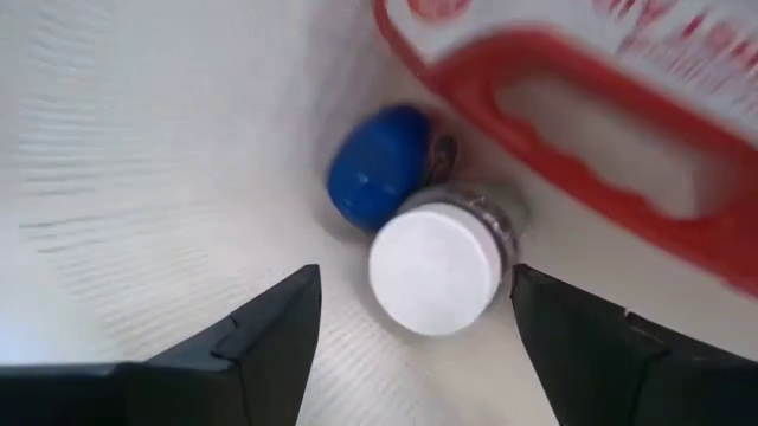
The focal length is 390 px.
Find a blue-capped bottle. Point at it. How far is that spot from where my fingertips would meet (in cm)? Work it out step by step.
Where the fingertips would meet: at (421, 282), depth ≈ 10.9 cm
Blue-capped bottle: at (379, 166), depth ≈ 17.9 cm
Forward = object depth − fingertip depth = 17.9 − 10.9 = 7.0 cm
Right of the fingertips ≈ -1.2 cm
Down from the fingertips ≈ -4.2 cm
Distance = √(forward² + right² + down²) = √(7.0² + (-1.2)² + (-4.2)²) = 8.3 cm
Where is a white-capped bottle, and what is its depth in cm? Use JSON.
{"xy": [432, 271], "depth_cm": 15.2}
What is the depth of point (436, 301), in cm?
15.3
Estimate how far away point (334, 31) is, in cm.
18.8
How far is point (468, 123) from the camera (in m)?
0.205
